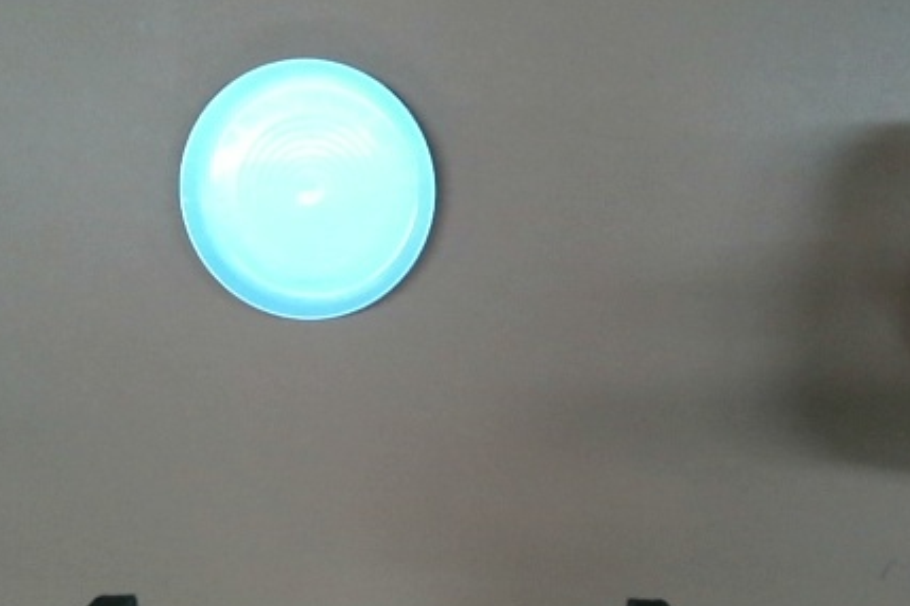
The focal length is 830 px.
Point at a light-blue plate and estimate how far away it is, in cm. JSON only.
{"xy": [306, 162], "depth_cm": 59.1}
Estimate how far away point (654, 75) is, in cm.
58.1
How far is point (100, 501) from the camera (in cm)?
65.3
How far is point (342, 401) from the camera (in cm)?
63.1
